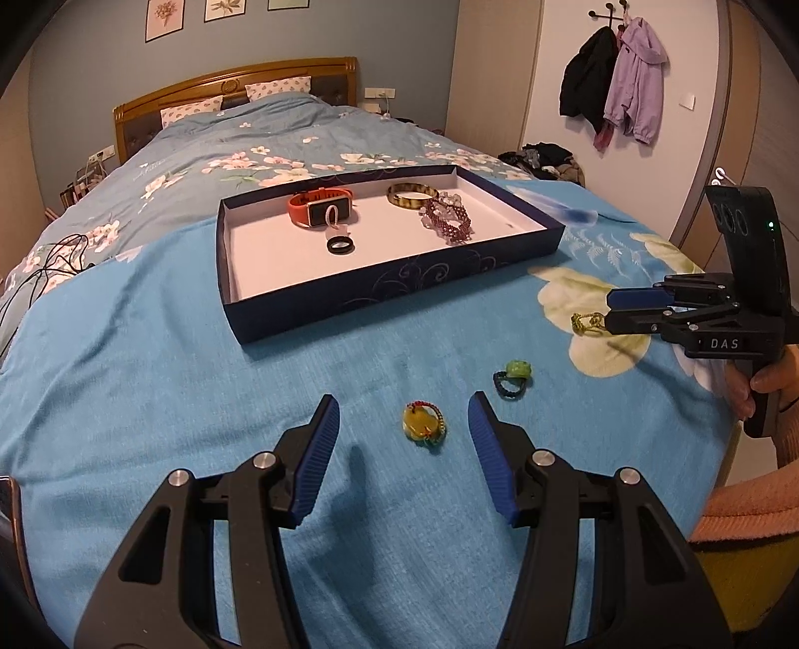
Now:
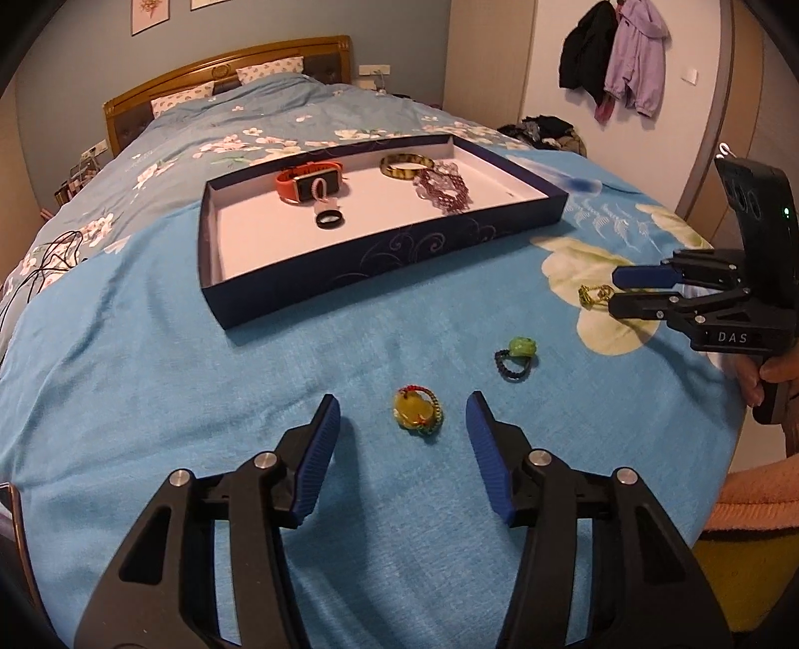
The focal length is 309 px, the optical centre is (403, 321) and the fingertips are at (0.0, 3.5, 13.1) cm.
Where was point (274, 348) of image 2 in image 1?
[290, 364]
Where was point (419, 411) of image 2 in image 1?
[425, 424]
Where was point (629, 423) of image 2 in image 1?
[617, 438]
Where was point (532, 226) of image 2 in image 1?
[530, 257]
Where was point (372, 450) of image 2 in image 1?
[381, 459]
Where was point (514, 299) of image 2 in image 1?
[511, 325]
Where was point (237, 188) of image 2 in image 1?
[250, 208]
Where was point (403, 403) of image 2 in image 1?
[411, 417]
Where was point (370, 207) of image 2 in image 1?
[378, 234]
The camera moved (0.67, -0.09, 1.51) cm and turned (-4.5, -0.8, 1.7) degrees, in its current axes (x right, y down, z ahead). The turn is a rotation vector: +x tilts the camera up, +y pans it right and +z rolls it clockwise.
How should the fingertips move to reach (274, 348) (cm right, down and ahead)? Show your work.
In image 1: (290, 364)
Lens distortion: small
With the camera's turn undone = (290, 364) rotated by (4.5, 0.8, -1.7) degrees = (297, 343)
Parallax in x = 297 - 274 = 23 px
Pixels from centre = 297 - 403 = -106 px
Depth = (focal length * move right - pixels from centre * move ahead) / parallax = (309 * 0.67 - (-106) * 1.51) / 23 = (207.03 - (-160.06)) / 23 = 367.09 / 23 = 16.0 cm
Right of the camera ~ -7.2 cm
Down from the camera ~ 1.5 cm
From the fingertips = (right, down, depth) - fingertips = (-7.2, 1.5, 16.0) - (0.0, 3.5, 13.1) = (-7.2, -2.0, 2.9) cm
Is that point where the fingertips would close? no
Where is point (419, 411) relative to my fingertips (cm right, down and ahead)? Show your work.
In image 1: (425, 424)
Lens distortion: too large to triangulate
Depth by eye ~ 12.4 cm
Right of the camera = (x - centre x) * depth / focal length = (419 - 403) * 12.4 / 309 = 0.6 cm
Down from the camera = (y - centre y) * depth / focal length = (411 - 321) * 12.4 / 309 = 3.6 cm
From the fingertips = (right, down, depth) - fingertips = (0.6, 3.6, 12.4) - (0.0, 3.5, 13.1) = (0.6, 0.1, -0.7) cm
Is that point where the fingertips would close? yes
